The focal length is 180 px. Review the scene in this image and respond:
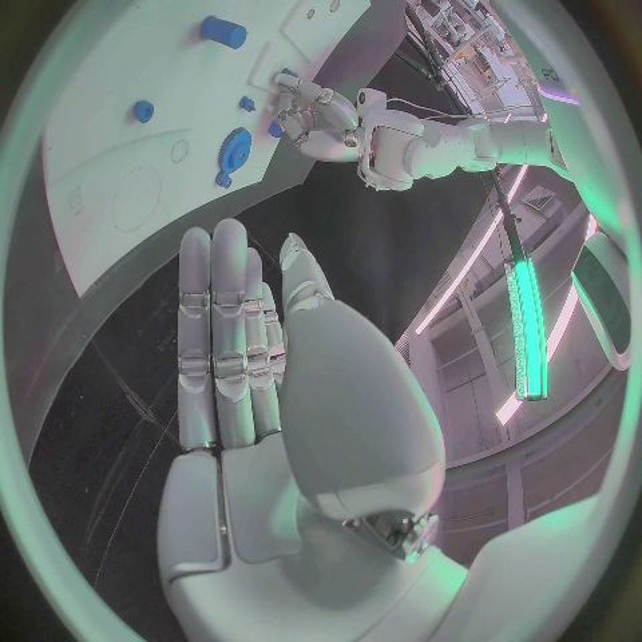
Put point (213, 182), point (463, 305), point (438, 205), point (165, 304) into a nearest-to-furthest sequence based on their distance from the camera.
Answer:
point (213, 182) < point (165, 304) < point (438, 205) < point (463, 305)

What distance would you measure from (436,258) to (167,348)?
158.2cm

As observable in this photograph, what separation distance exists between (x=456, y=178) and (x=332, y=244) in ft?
3.06

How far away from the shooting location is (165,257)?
0.22 m

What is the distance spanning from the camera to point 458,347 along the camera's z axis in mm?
2278

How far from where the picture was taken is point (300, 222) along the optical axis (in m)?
1.02

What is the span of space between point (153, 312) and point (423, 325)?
106.07 inches

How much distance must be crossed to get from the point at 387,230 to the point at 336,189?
37.5cm

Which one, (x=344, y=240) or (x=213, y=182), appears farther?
(x=344, y=240)

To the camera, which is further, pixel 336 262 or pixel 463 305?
pixel 463 305

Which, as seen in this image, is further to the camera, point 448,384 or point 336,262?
point 448,384

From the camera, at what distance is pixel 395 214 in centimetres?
97.5

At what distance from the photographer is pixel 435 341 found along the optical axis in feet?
8.39

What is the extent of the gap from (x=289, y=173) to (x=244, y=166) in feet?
0.95

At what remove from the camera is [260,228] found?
0.97 m

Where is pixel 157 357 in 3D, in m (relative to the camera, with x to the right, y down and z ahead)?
(-0.588, 0.112, 0.516)

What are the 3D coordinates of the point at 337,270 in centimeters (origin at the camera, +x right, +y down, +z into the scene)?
(15.2, -26.0, 115.6)

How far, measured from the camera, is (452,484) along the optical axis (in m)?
1.21

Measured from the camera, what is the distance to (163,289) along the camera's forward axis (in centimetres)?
61.8

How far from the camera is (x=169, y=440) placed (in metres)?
0.47

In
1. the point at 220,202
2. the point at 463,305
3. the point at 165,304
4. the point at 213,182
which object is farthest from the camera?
the point at 463,305

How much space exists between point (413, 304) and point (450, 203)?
2.099ft

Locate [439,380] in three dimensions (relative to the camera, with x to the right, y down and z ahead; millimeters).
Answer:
(1923, 744, 2329)
